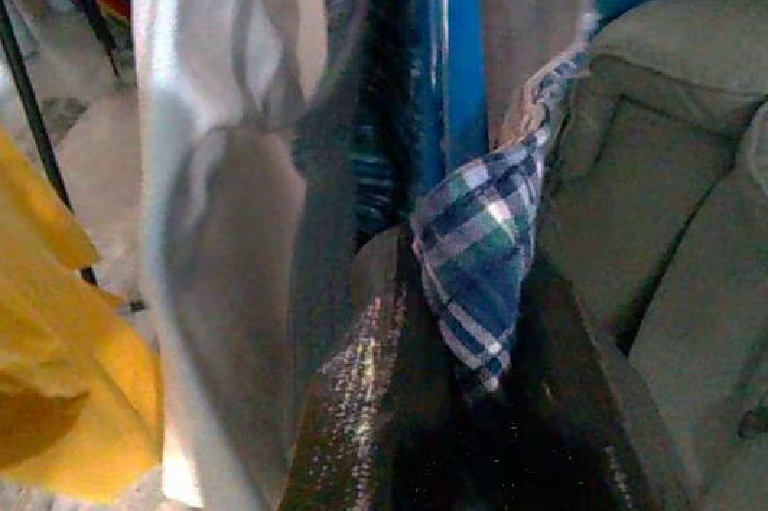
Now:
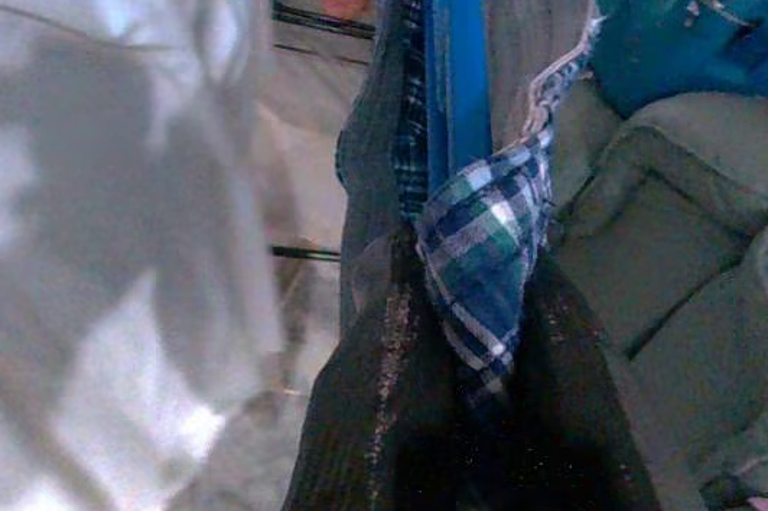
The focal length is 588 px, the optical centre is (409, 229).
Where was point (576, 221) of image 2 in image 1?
[563, 165]
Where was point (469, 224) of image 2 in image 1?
moved
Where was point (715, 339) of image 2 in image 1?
[730, 251]
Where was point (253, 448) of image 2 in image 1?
hidden
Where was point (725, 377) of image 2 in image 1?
[750, 286]
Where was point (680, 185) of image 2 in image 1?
[654, 104]
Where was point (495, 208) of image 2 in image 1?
moved
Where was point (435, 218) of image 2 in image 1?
on the gripper
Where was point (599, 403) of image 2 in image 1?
on the gripper
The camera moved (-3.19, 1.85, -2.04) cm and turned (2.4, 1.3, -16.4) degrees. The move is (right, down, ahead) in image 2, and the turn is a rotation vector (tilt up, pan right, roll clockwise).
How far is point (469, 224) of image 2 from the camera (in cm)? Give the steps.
Match in image 1: it moved, so can't triangulate
Depth ≈ 6.7 cm
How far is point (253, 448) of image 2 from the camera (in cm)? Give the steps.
Match in image 1: hidden, so can't triangulate
Depth ≈ 78.9 cm
